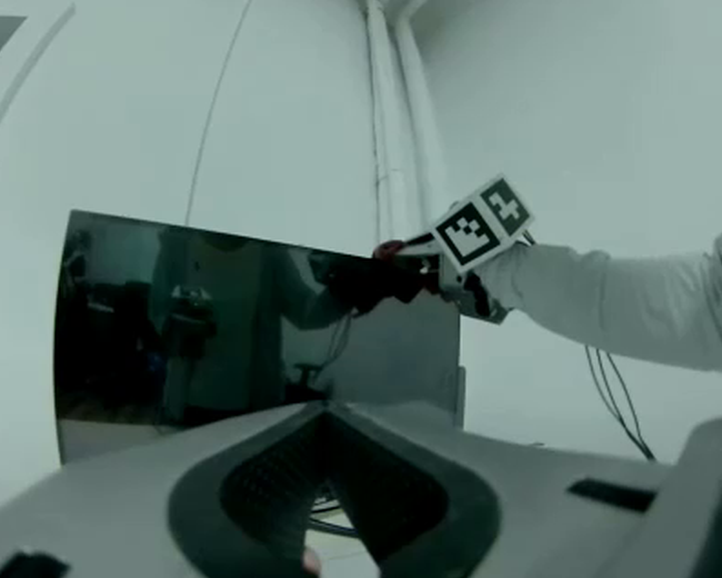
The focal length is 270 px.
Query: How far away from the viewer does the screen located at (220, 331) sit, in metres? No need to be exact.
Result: Roughly 0.28 metres.
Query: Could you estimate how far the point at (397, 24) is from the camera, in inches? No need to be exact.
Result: The camera is 43 inches from the point at (397, 24).
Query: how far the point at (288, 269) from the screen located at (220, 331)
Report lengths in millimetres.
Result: That's roughly 110 millimetres.
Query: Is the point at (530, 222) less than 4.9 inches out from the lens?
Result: no
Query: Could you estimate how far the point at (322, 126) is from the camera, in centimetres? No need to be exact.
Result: Close to 73 centimetres.
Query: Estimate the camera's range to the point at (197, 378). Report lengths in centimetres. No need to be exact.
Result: 26 centimetres or so.
